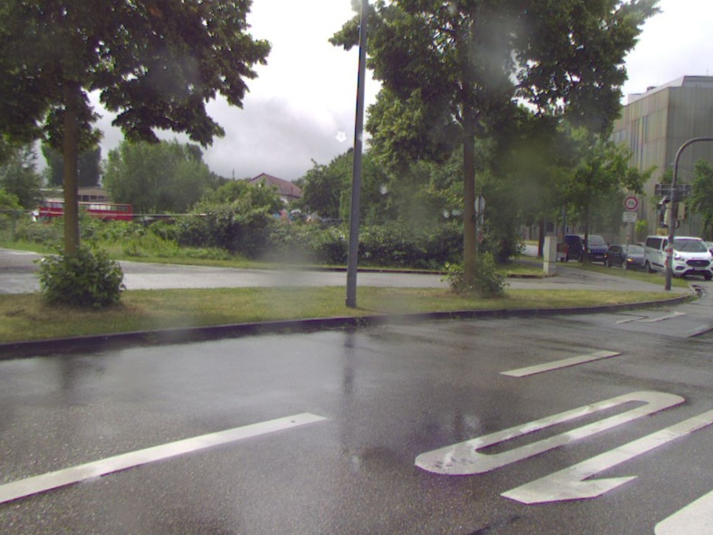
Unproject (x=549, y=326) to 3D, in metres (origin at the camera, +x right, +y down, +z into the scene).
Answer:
(3.33, 0.98, 13.03)

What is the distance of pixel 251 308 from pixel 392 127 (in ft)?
16.5

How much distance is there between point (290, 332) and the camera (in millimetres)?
11218

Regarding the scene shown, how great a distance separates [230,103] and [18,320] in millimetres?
6427

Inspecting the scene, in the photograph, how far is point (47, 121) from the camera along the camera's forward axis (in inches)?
500

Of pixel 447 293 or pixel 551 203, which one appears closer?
pixel 447 293

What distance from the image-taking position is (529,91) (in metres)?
19.2

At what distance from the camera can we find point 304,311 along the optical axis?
12912mm

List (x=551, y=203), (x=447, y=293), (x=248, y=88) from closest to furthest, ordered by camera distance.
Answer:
(x=248, y=88), (x=447, y=293), (x=551, y=203)

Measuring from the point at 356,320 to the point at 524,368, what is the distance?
4354 mm

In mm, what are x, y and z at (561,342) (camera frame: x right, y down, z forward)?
(2997, 1050, 11088)

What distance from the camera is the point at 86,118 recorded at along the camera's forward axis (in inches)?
515

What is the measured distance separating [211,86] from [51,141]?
309 centimetres

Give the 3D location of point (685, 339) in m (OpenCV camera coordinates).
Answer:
(5.09, 1.07, 11.82)

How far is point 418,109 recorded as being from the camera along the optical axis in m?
15.2

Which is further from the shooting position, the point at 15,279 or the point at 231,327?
the point at 15,279

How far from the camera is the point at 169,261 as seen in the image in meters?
23.3

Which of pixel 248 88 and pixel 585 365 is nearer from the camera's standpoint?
pixel 585 365

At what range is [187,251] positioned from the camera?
2786 cm

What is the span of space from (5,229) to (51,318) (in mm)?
29117

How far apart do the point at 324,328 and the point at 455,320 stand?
317cm

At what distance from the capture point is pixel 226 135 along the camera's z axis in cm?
1399

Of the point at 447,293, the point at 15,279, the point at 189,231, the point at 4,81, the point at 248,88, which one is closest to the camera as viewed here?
the point at 4,81
